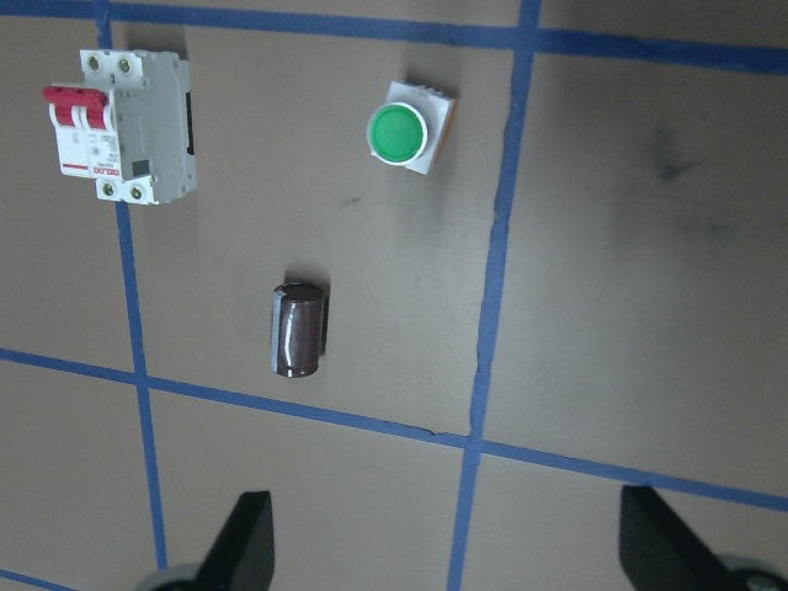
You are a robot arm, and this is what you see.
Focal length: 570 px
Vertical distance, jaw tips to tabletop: 0.180 m
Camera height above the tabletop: 0.310 m
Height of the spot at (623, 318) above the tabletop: 0.000 m
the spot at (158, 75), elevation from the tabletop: 0.029 m
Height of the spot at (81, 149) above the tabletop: 0.065 m
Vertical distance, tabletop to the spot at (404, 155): 0.061 m
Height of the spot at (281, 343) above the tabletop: 0.027 m
